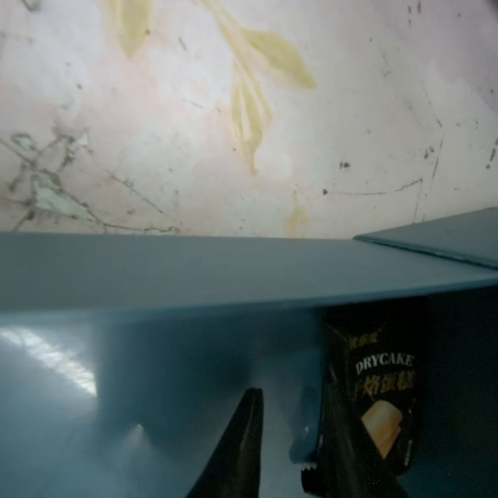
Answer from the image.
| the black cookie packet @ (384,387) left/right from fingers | Right: 36 mm |
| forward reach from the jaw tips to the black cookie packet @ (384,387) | 12 mm |
